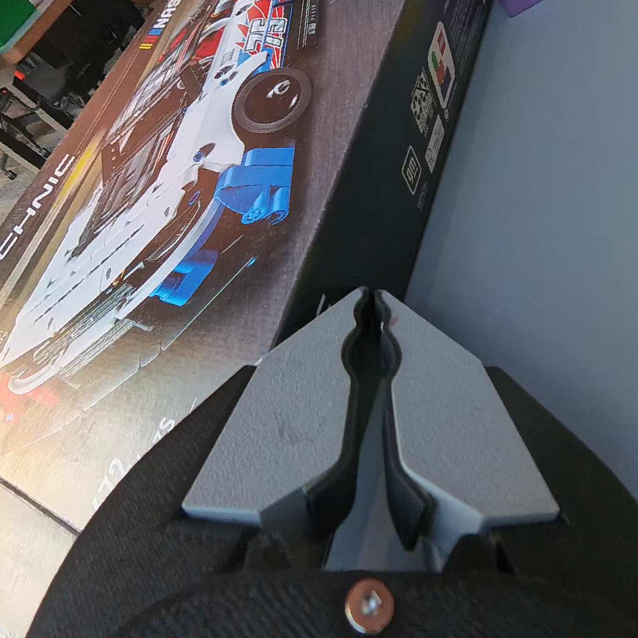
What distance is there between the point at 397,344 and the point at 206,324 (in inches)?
2.74

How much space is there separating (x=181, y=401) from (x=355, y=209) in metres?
0.09

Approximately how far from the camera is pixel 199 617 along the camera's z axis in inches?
1.98

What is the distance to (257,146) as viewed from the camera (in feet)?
0.58

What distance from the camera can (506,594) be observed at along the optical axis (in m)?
0.05

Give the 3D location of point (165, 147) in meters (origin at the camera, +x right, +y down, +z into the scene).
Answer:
(-0.079, -0.090, 0.227)

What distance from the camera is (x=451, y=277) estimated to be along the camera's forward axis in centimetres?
17.8

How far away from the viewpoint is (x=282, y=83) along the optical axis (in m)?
0.19

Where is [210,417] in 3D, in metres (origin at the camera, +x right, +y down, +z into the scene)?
(-0.021, 0.021, 0.085)

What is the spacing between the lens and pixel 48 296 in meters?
0.21

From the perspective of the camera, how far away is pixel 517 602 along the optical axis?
4.6 cm

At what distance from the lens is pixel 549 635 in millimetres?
43

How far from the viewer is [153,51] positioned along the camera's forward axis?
313 millimetres

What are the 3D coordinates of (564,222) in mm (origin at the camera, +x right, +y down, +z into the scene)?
(107, -42, 159)
